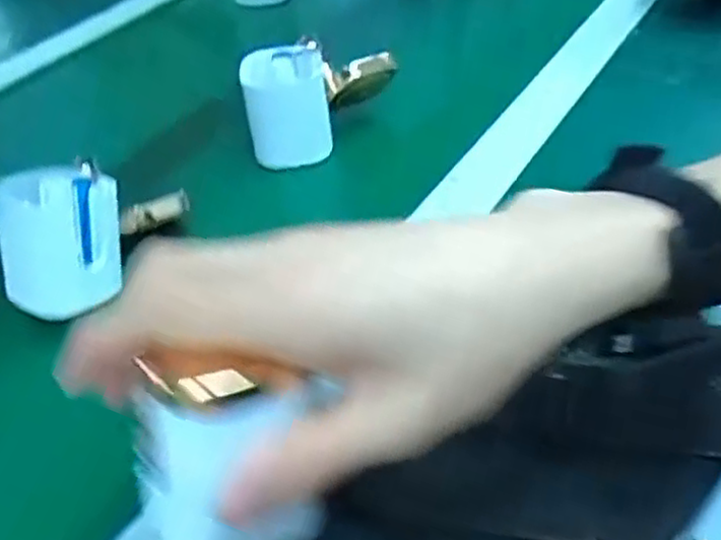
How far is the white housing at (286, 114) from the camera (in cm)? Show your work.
Edge pixels: (278, 46), (294, 168)
True span ≈ 8.4 cm
Span in the image = √((294 - 278)² + (168 - 46)²) = 123 px
Focal length ≈ 750 px
Depth = focal length × true span / span in the image = 750 × 8.4 / 123 = 51.2 cm
